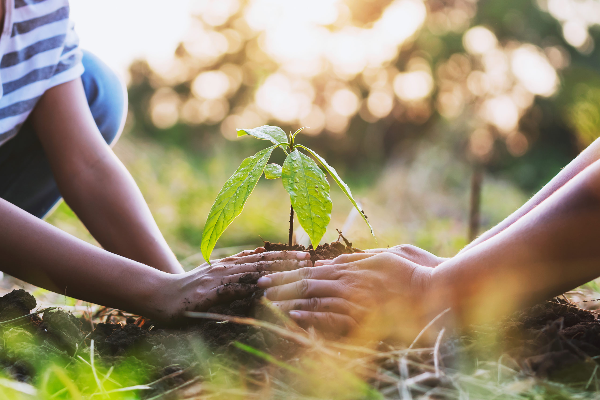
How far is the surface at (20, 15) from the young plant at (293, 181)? about 49.7 cm
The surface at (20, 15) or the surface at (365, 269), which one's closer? the surface at (365, 269)
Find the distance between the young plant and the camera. about 51.5 cm
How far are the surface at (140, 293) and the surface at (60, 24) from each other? about 46.1 cm
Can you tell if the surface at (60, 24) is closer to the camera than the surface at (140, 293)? nope
